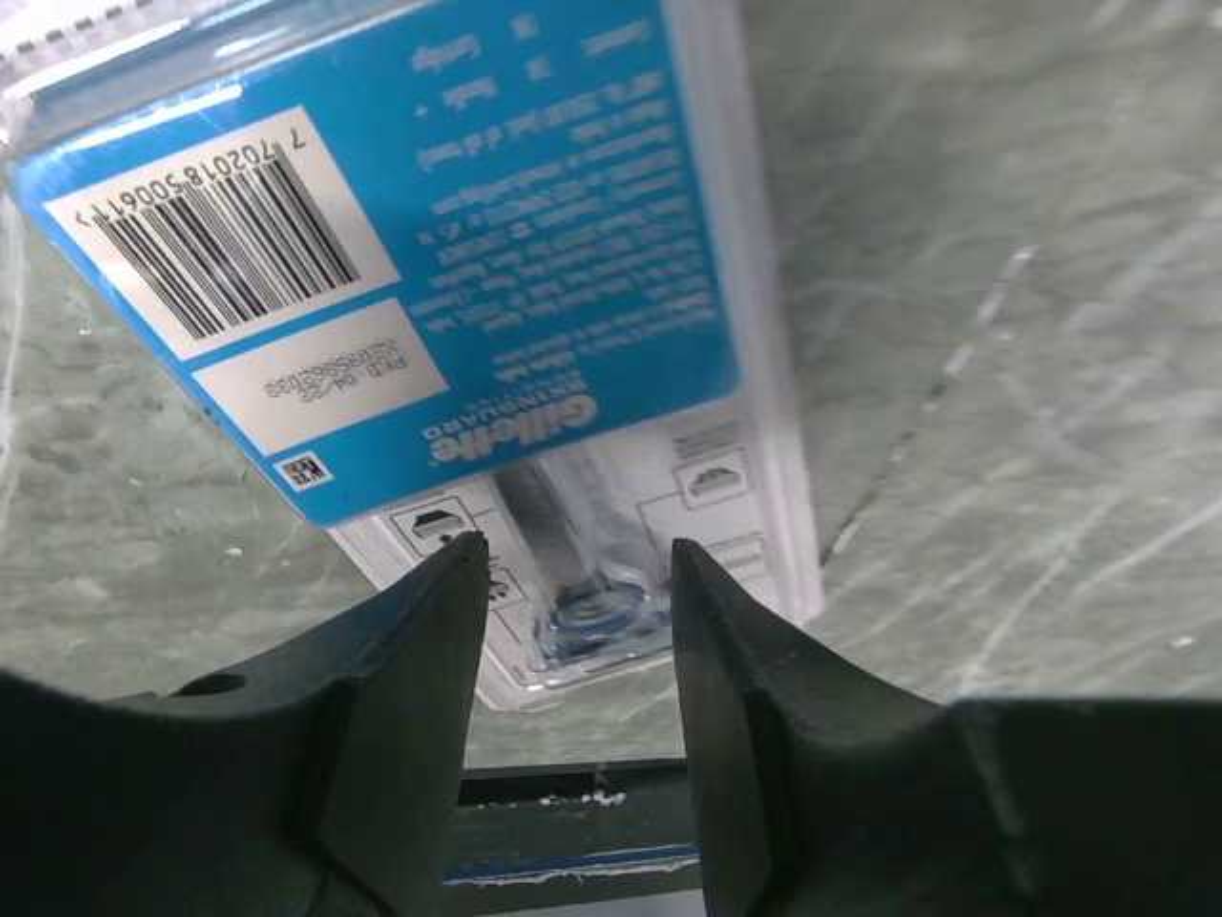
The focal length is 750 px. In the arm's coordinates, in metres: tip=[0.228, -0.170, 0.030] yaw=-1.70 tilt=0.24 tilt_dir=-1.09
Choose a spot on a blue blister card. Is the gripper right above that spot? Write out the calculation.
Blue blister card: pixel (413, 249)
Spot straight below the gripper: (565, 487)
Offset right in the image ≈ -0.021 m
Offset up in the image ≈ 0.068 m
Image right, in the arm's axes = (cos(yaw), sin(yaw)) = (cos(-1.70), sin(-1.70)) = (-0.129, -0.992)
Image up, in the arm's axes = (-sin(yaw), cos(yaw)) = (0.992, -0.129)
Move = offset right × image right + offset up × image up = -0.021 × (-0.129, -0.992) + 0.068 × (0.992, -0.129) = (0.070, 0.012) m
Goal = tip + move = (0.228, -0.170) + (0.070, 0.012) = (0.298, -0.158) m
Length of the move = √(0.070² + 0.012²) = 0.071 m
Lined up (within 0.02 m)? 0.071 ≥ 0.02, so no
